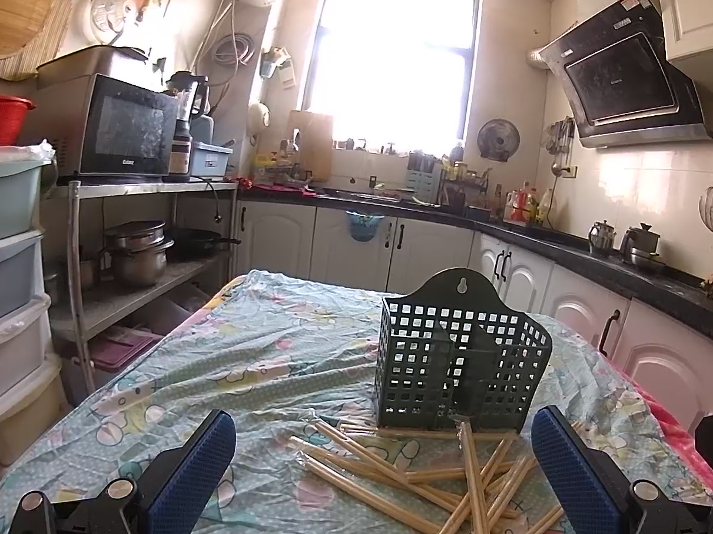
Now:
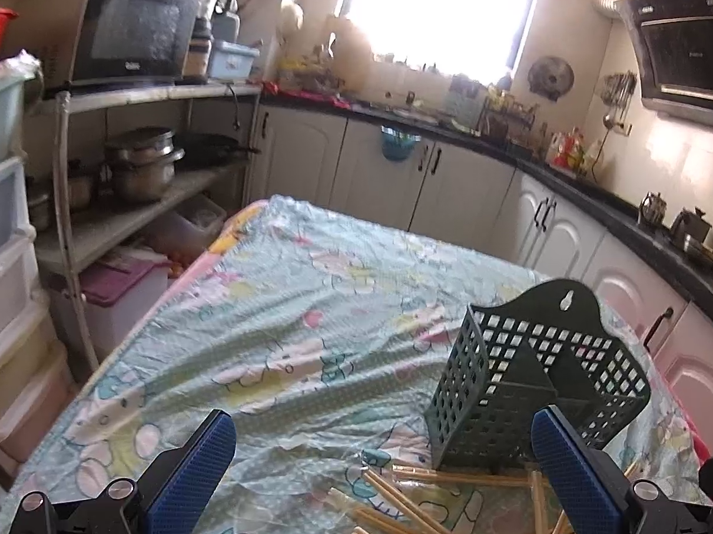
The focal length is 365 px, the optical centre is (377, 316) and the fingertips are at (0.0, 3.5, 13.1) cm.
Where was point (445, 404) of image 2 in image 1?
[379, 377]
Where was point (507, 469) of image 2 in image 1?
[440, 425]
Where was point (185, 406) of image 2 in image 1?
[184, 394]
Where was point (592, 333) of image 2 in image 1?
[496, 312]
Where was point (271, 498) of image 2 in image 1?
[245, 441]
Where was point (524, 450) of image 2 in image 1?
[451, 407]
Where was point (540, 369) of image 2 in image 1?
[454, 345]
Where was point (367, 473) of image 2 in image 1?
[321, 427]
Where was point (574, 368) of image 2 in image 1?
[489, 344]
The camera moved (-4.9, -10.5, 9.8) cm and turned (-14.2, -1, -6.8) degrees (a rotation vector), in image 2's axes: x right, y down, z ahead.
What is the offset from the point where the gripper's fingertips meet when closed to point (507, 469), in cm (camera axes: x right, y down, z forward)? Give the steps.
In image 1: (440, 425)
Lens distortion: too large to triangulate
Estimated depth ≈ 29.4 cm
Right of the camera ≈ 11.7 cm
Down from the camera ≈ 13.8 cm
From the fingertips = (right, down, depth) − fingertips = (11.7, 13.8, 29.4) − (0.0, 3.5, 13.1) = (11.7, 10.3, 16.3) cm
If I closed now, would that point be between the fingertips? no
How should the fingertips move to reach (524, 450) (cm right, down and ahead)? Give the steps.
In image 1: (451, 407)
Lens distortion: too large to triangulate
Estimated depth ≈ 28.0 cm
Right of the camera ≈ 12.7 cm
Down from the camera ≈ 11.6 cm
From the fingertips = (right, down, depth) − fingertips = (12.7, 11.6, 28.0) − (0.0, 3.5, 13.1) = (12.7, 8.1, 14.9) cm
If I closed now, would that point be between the fingertips? no
